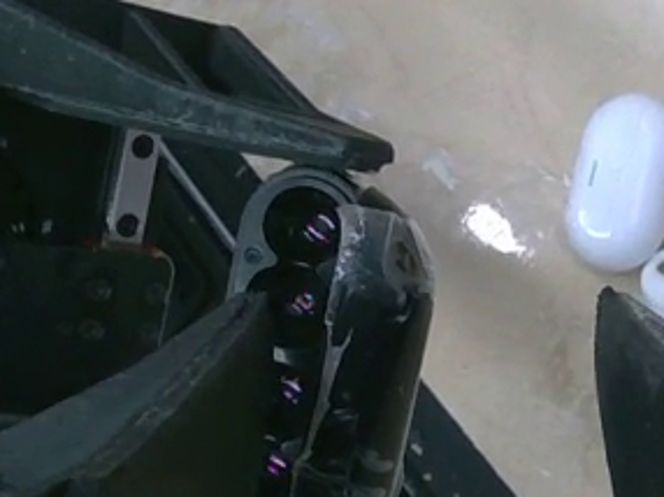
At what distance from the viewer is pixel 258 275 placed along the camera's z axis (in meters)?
0.15

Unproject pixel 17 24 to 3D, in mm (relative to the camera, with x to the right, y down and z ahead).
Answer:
(-56, -41, 170)

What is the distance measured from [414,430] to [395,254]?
0.26 m

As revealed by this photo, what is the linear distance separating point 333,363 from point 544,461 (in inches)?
9.12

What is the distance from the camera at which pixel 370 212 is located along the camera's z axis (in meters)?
0.15

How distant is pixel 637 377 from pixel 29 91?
119 mm

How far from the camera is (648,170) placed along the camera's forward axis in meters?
0.32

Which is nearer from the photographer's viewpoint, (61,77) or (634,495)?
(634,495)

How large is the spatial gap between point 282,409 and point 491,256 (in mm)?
242

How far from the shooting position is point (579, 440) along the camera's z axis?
345 mm

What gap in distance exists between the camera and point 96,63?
16.8cm

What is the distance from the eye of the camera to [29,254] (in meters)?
0.21

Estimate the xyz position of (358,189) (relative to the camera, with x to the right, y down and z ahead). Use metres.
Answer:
(0.005, -0.010, 0.155)

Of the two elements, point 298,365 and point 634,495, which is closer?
point 634,495

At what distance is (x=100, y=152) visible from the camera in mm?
230

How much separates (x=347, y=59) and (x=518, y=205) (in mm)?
119

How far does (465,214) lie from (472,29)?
0.08 meters

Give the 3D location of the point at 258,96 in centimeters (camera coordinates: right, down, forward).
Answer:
(-1.6, -3.3, 20.1)

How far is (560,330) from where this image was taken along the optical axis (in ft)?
1.16

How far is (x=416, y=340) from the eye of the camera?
0.15 metres

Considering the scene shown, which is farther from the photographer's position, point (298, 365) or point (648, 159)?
point (648, 159)

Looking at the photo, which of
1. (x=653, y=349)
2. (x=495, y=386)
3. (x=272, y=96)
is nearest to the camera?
(x=653, y=349)

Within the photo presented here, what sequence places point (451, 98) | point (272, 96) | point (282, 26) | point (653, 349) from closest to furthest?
point (653, 349) → point (272, 96) → point (451, 98) → point (282, 26)
